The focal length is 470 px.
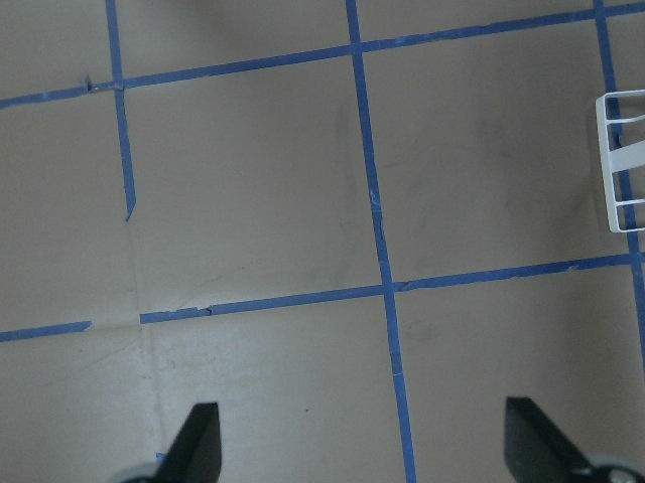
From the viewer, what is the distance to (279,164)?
464 millimetres

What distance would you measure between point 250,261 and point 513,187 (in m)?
0.266

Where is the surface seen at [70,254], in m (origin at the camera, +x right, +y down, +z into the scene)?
(-0.259, 0.013, 0.476)

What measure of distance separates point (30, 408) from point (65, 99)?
0.319 metres

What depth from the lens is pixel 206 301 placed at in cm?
46.8

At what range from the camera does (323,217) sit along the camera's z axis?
0.462 meters

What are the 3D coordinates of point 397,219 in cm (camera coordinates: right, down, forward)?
(7.1, -2.1, 45.8)

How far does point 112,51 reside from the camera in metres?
0.475

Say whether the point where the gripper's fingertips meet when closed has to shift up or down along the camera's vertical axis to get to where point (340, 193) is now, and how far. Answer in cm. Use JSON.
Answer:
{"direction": "up", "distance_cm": 10.5}

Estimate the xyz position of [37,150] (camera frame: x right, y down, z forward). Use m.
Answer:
(-0.294, -0.093, 0.478)

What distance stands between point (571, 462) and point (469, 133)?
38.8 cm

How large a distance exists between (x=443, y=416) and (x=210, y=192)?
0.318 metres

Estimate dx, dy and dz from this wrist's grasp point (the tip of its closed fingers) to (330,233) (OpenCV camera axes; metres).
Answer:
(-0.006, -0.065, 0.301)

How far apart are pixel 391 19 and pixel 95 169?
13.06 inches

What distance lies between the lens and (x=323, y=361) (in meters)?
0.461

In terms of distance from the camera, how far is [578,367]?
44.8cm

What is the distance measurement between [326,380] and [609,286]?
28.7 centimetres

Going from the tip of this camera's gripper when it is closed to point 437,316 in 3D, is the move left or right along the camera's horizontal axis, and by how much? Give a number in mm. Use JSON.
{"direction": "right", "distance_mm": 98}

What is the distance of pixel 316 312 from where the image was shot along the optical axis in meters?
0.462

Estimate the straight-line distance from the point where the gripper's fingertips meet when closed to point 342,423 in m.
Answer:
0.323

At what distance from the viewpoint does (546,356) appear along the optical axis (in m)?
0.450

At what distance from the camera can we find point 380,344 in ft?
1.504

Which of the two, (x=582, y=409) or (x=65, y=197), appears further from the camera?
(x=65, y=197)
